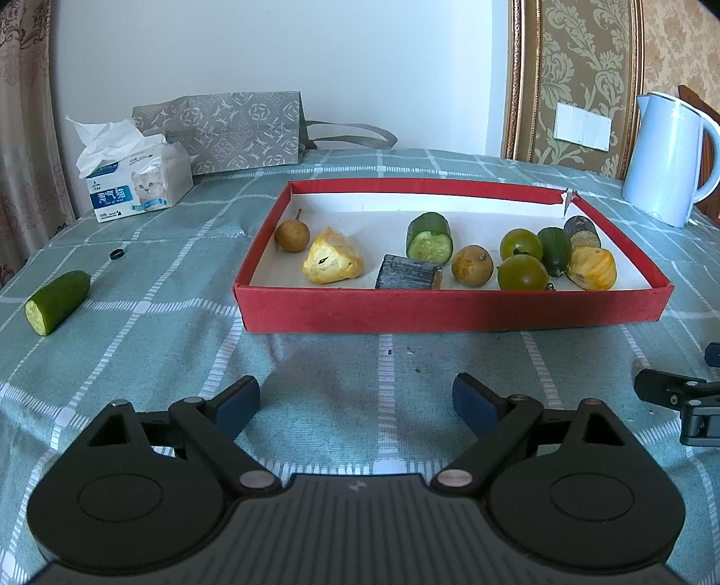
The depth of the red tray located at (450, 310) is 177mm.
The photo places the teal checked cloth located at (360, 373) at a depth of 170mm.
A straight line from pixel (530, 353) to the teal checked cloth located at (360, 373) would be 101mm long.
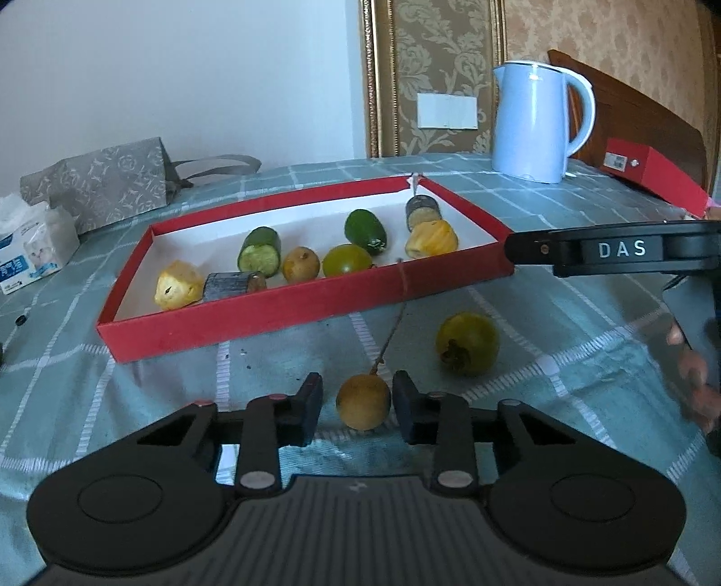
The depth of the table located at (563, 315) is 212mm.
The photo places pixel (465, 538) at a depth of 44mm.
A straight line from the small round brown fruit located at (363, 402) to the red tray located at (289, 311) would be 92mm long.
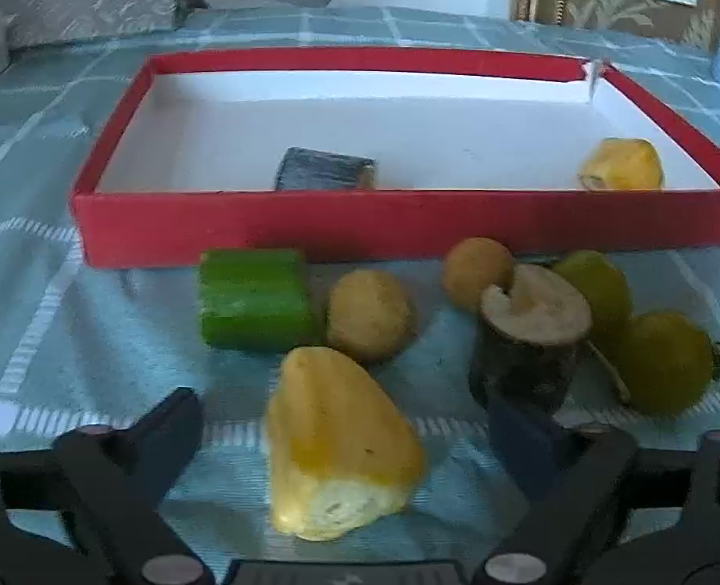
The depth of the red tray located at (413, 222) is 219mm.
The photo places the wedge located at (339, 443) at a depth of 128mm.
A straight line from the red tray located at (413, 222) to the wedge located at (339, 443) would be 111mm long.
